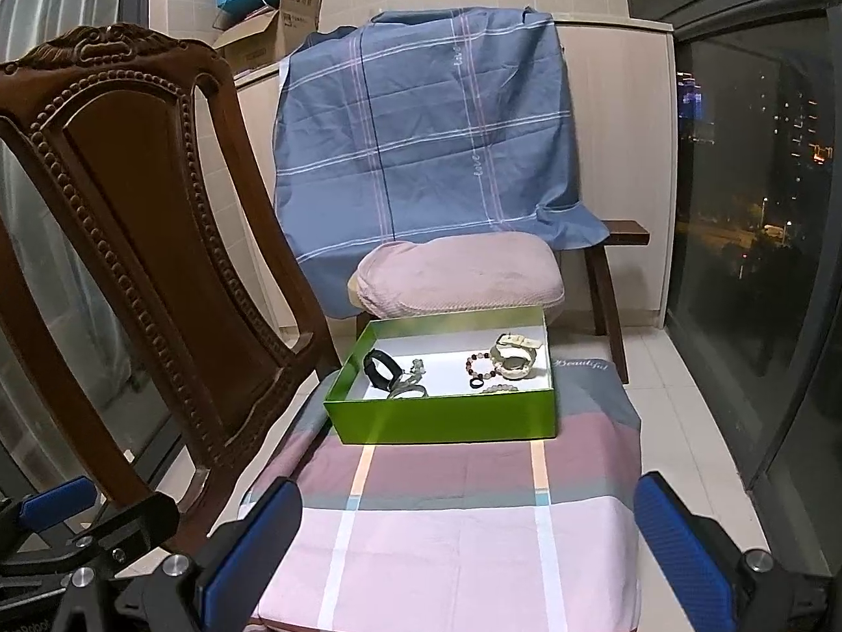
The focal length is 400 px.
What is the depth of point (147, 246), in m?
0.292
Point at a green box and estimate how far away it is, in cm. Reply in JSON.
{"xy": [521, 415], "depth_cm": 44.6}
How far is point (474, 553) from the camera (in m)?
0.353
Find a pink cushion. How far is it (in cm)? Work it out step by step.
Pixel: (481, 269)
Opposite edges: (353, 279), (558, 269)
Span in pixels = √((558 - 353)² + (279 - 269)²) = 205 px
True span ≈ 39.2 cm
Distance from the camera = focal length · true span / span in pixels = 400 · 39.2 / 205 = 76.5 cm
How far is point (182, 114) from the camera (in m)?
0.315
